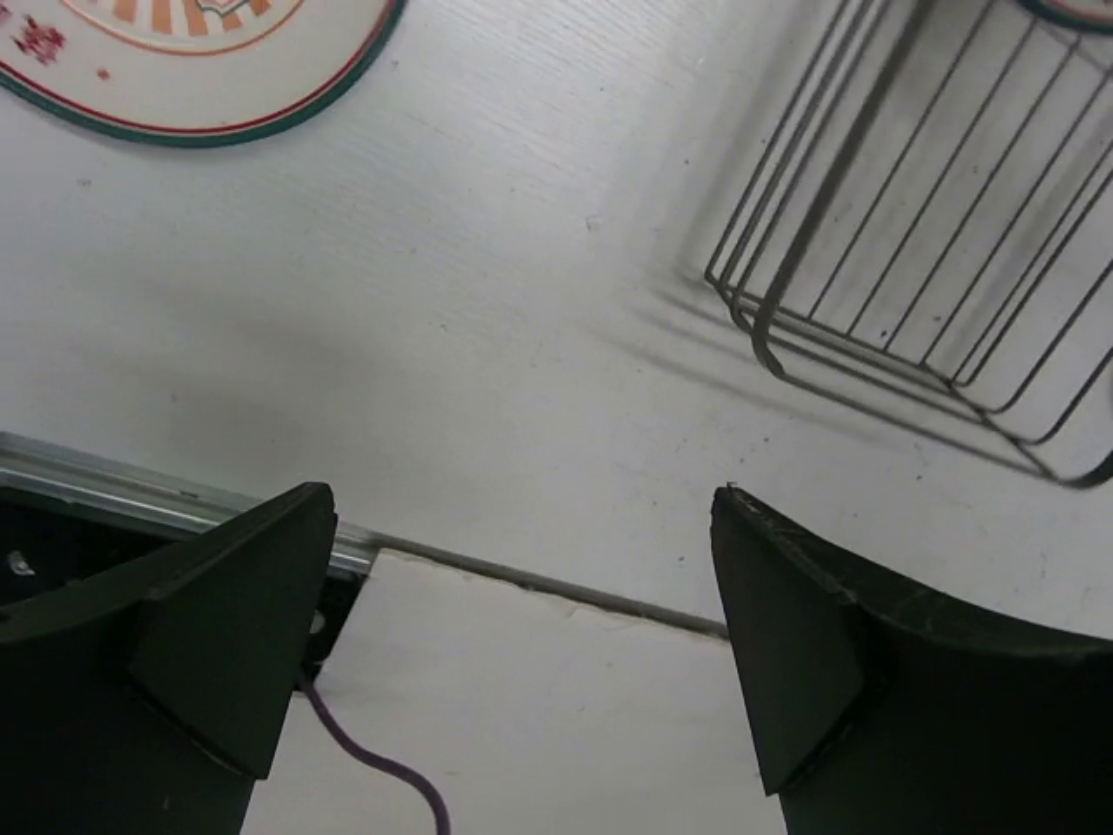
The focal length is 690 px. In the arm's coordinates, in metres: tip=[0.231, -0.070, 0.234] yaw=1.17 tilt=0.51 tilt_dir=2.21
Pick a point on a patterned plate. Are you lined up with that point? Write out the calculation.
Patterned plate: pixel (192, 73)
Going straight down, the gripper lands at: (416, 270)
Error right in the picture ≈ -0.087 m
Error up in the picture ≈ 0.089 m
Picture right, in the arm's axes = (cos(yaw), sin(yaw)) = (cos(1.17), sin(1.17)) = (0.390, 0.921)
Picture up, in the arm's axes = (-sin(yaw), cos(yaw)) = (-0.921, 0.390)
Move = error right × picture right + error up × picture up = -0.087 × (0.390, 0.921) + 0.089 × (-0.921, 0.390) = (-0.116, -0.045) m
Target = tip + move = (0.231, -0.070) + (-0.116, -0.045) = (0.115, -0.115) m
Distance to move = √((-0.116)² + (-0.045)²) = 0.124 m
Lined up (within 0.02 m)? 0.124 ≥ 0.02, so no
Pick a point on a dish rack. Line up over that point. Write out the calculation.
Dish rack: pixel (910, 265)
Going straight down, the gripper lands at: (416, 270)
Error right in the picture ≈ 0.291 m
Error up in the picture ≈ -0.012 m
Picture right, in the arm's axes = (cos(yaw), sin(yaw)) = (cos(1.17), sin(1.17)) = (0.390, 0.921)
Picture up, in the arm's axes = (-sin(yaw), cos(yaw)) = (-0.921, 0.390)
Move = error right × picture right + error up × picture up = 0.291 × (0.390, 0.921) + (-0.012) × (-0.921, 0.390) = (0.125, 0.263) m
Target = tip + move = (0.231, -0.070) + (0.125, 0.263) = (0.356, 0.193) m
Distance to move = √(0.125² + 0.263²) = 0.291 m
Already lined up (within 0.02 m)? 0.291 ≥ 0.02, so no
